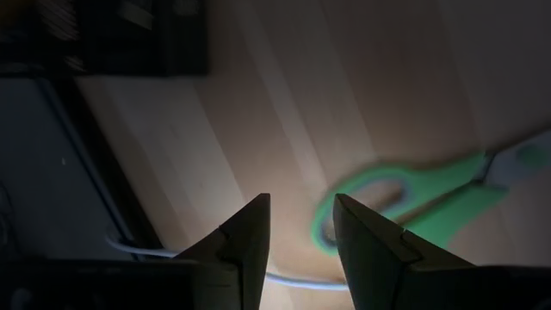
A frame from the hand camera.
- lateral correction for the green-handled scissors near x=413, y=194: Right.
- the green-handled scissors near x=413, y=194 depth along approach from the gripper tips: 3.5 cm.
